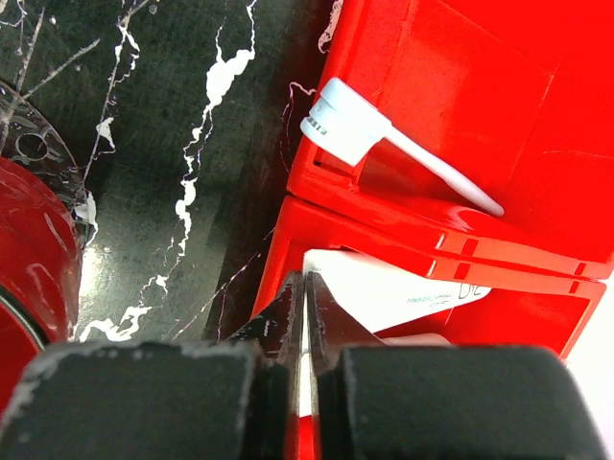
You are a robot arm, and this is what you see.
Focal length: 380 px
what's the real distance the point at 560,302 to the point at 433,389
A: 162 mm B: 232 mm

B: 232 mm

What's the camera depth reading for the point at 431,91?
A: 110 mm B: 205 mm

B: 205 mm

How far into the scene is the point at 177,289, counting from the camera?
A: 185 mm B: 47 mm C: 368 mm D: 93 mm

A: 185 mm

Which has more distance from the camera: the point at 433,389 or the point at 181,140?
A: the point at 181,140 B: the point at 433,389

A: the point at 181,140

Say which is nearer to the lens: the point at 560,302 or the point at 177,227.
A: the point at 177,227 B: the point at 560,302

A: the point at 177,227

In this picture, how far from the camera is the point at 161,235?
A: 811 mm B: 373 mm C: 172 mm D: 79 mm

C: 172 mm

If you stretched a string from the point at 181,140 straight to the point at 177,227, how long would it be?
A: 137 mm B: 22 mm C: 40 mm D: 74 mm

C: 40 mm

